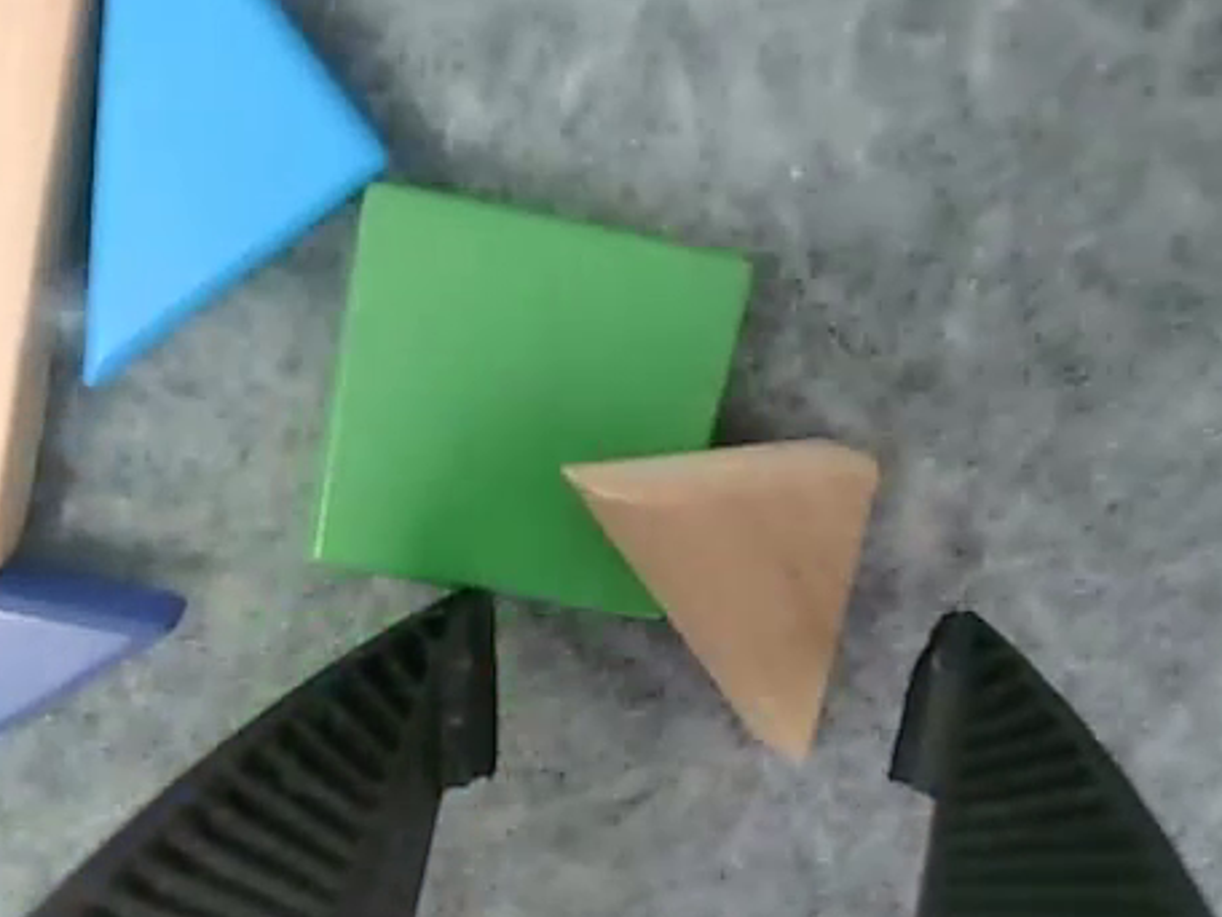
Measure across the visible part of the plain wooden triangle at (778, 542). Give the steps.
Physical size ≈ 2.5 cm
Opposite edges: (671, 622), (878, 469)
Size in pixels = √((878 − 671)² + (622 − 469)²) = 257 px
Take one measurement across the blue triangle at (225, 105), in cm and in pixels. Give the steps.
Physical size ≈ 2.3 cm
Opposite edges: (97, 99), (357, 112)
Size in pixels = √((357 − 97)² + (112 − 99)²) = 260 px
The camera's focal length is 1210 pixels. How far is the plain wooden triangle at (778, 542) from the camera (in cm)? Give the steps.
Distance = focal length × physical size / size in pixels = 1210 × 2.5 / 257 = 11.8 cm
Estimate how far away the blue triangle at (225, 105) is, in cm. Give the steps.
Distance = focal length × physical size / size in pixels = 1210 × 2.3 / 260 = 10.7 cm
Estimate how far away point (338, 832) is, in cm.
9.4
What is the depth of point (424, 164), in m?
0.12
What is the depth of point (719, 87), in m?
0.12
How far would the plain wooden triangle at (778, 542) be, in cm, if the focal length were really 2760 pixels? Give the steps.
Distance = focal length × physical size / size in pixels = 2760 × 2.5 / 257 = 26.8 cm
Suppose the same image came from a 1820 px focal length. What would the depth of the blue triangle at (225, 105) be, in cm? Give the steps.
Distance = focal length × physical size / size in pixels = 1820 × 2.3 / 260 = 16.1 cm
